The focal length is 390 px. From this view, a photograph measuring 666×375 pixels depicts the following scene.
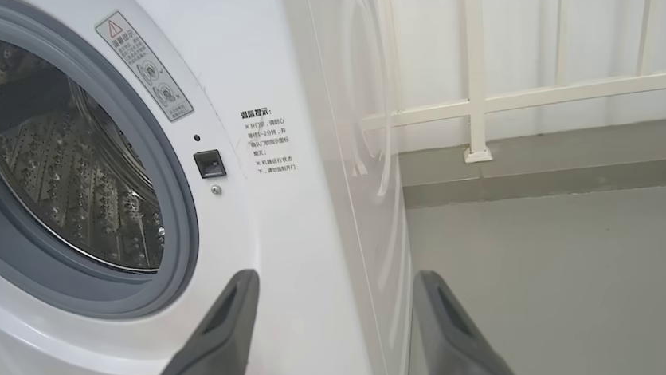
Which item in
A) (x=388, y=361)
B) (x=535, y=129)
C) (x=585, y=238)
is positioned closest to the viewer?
(x=388, y=361)

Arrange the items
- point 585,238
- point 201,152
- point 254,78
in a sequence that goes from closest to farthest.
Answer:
point 254,78
point 201,152
point 585,238

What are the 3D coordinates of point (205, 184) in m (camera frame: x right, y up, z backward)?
(-0.102, 0.002, -0.313)

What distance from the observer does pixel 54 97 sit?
0.581 meters

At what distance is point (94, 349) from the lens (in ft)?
1.492

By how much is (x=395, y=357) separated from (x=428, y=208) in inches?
25.84

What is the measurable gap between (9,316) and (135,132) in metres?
0.359

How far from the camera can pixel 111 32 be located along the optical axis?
0.270 m

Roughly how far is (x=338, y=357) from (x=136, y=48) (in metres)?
0.298

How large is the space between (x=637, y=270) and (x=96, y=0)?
91.1 cm

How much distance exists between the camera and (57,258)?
467 mm

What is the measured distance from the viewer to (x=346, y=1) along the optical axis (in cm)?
35.7

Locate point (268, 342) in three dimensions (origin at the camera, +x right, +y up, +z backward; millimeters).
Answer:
(-61, -147, -357)

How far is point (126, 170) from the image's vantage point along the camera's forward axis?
666 mm

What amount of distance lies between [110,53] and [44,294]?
31.4 cm

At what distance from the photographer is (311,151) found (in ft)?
0.865

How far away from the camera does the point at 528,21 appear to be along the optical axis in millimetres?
941

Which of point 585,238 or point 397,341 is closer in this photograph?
point 397,341

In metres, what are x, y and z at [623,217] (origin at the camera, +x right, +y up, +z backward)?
(0.662, -0.068, -0.887)

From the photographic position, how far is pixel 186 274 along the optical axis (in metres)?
0.368

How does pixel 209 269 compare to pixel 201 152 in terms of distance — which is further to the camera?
pixel 209 269

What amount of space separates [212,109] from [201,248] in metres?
0.134
